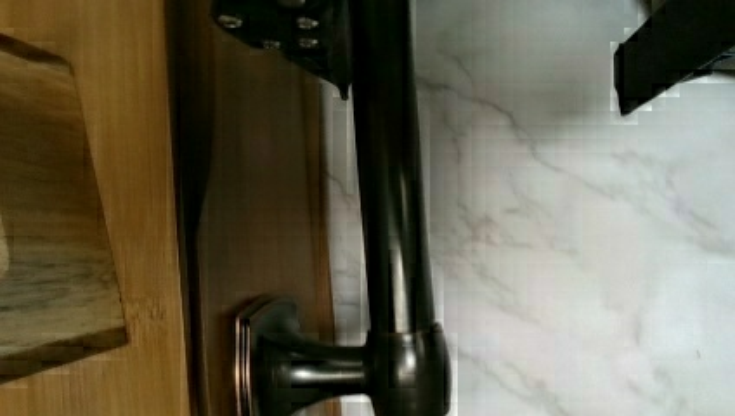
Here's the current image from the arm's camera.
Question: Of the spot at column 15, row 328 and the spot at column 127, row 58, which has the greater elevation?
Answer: spot at column 15, row 328

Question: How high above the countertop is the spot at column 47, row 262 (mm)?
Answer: 151

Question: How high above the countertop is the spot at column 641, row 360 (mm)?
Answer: 0

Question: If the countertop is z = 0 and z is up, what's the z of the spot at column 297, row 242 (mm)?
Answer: 41

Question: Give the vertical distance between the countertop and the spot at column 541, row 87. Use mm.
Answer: 0

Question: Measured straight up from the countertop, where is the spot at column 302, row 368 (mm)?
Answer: 93

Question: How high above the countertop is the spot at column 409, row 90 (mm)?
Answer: 79

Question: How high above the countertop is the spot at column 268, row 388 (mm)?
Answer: 99

